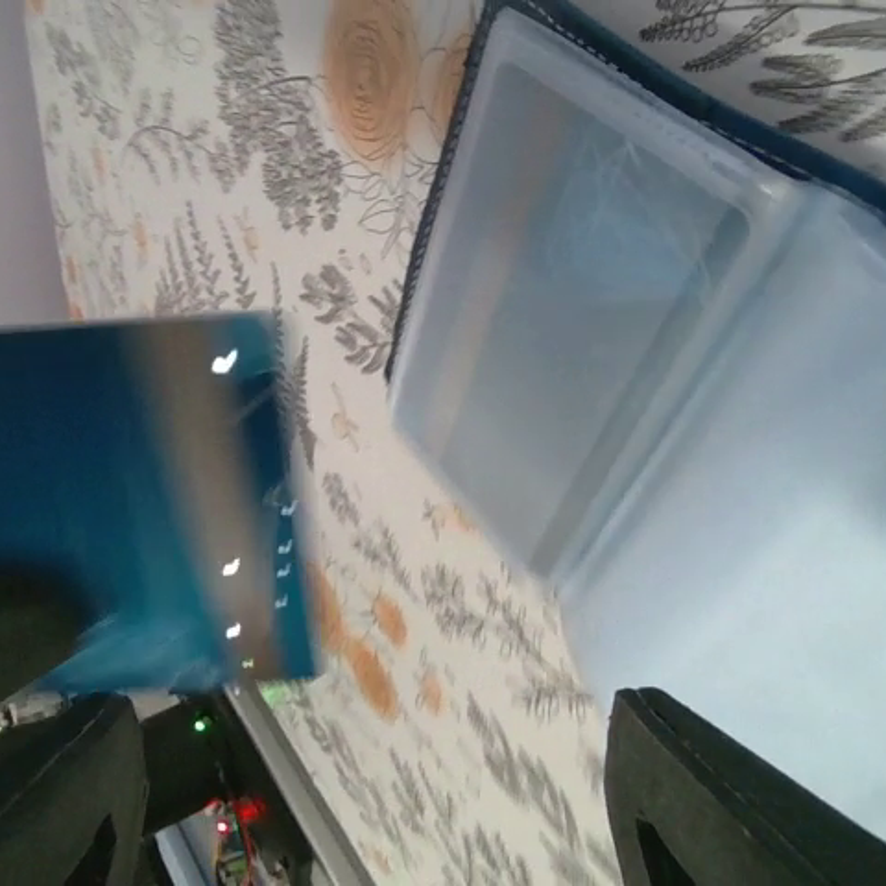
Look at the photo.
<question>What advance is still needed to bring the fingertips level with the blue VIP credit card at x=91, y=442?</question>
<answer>Approximately 1.9 cm.</answer>
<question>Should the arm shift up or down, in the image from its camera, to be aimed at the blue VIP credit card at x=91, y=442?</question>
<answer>Up.</answer>
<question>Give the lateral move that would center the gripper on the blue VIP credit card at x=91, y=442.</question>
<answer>Left 3.8 cm.</answer>
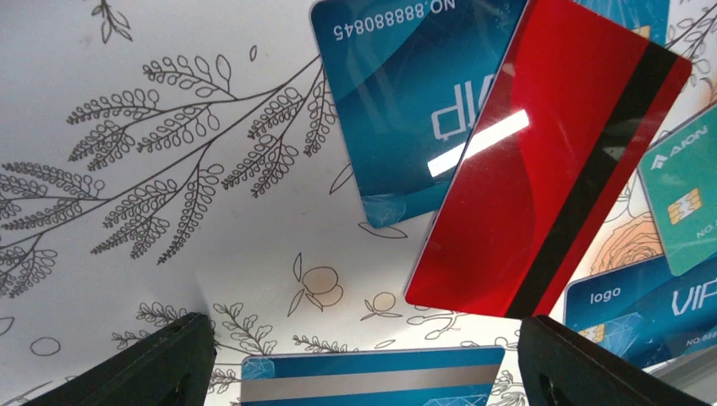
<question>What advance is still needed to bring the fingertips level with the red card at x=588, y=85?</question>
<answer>Approximately 2.5 cm.</answer>
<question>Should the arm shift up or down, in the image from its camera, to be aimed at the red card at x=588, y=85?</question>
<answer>Up.</answer>
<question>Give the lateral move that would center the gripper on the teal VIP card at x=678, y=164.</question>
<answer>Right 9.3 cm.</answer>
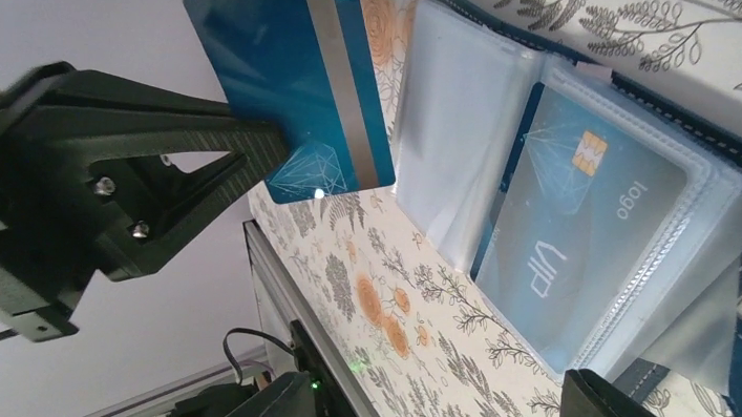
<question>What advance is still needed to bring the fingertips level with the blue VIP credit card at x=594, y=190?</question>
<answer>Approximately 5.0 cm.</answer>
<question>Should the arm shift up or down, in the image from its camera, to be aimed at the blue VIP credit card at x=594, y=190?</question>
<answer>Up.</answer>
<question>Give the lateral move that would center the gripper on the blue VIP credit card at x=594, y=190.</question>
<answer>Right 4.2 cm.</answer>
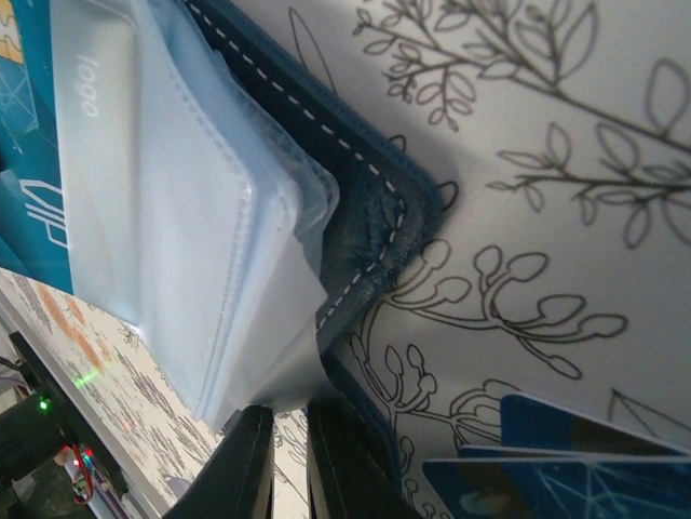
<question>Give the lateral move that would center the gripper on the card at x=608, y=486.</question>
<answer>Right 3.7 cm.</answer>
